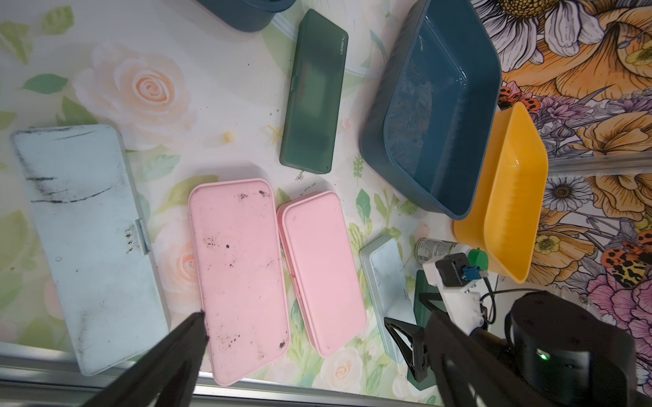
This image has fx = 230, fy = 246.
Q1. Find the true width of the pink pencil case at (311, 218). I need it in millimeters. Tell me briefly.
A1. About 89 mm across.

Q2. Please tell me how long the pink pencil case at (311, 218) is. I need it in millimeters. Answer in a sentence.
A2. That's around 194 mm.

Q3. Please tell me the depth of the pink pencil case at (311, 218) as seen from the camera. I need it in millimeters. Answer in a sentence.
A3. It's roughly 283 mm from the lens.

